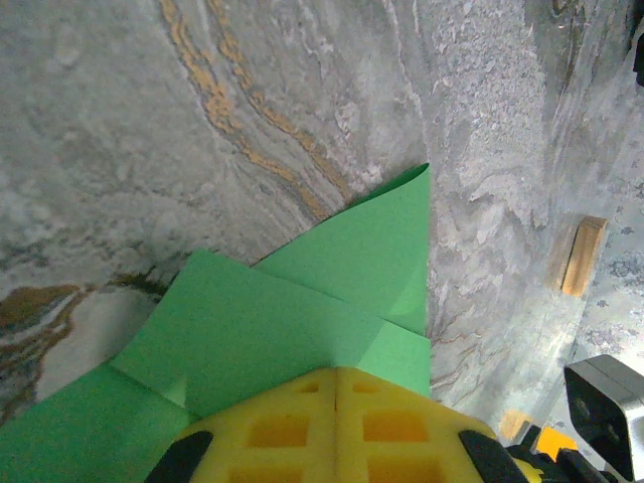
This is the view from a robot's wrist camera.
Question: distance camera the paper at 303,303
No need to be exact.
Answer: 0.07m.

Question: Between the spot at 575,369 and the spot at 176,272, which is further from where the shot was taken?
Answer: The spot at 575,369.

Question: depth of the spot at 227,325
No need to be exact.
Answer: 0.06m.

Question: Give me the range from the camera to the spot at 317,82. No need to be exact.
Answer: 0.07m.

